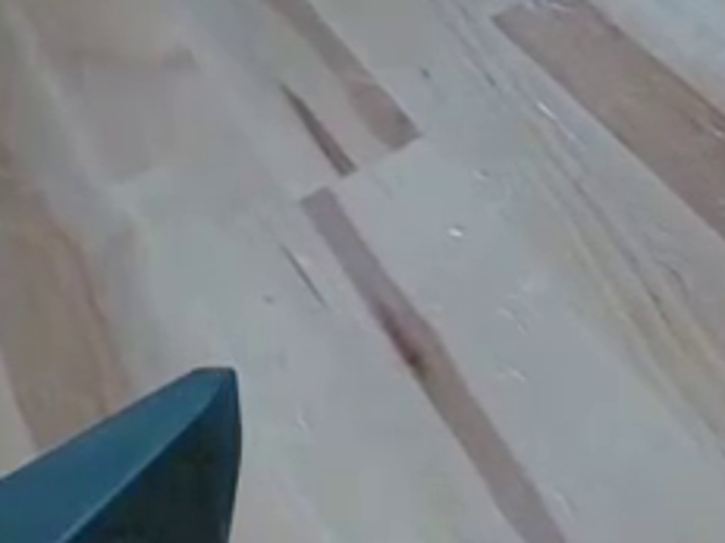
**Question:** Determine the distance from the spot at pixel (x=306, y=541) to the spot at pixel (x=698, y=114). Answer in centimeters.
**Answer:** 16.2

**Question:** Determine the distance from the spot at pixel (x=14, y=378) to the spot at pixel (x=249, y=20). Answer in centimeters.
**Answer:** 14.9

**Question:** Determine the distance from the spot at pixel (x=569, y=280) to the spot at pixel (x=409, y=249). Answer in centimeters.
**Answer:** 4.5

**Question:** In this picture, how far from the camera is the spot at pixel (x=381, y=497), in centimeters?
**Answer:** 23.5

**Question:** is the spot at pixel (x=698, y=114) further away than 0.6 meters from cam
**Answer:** no

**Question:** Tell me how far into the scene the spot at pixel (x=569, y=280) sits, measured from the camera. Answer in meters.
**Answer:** 0.261

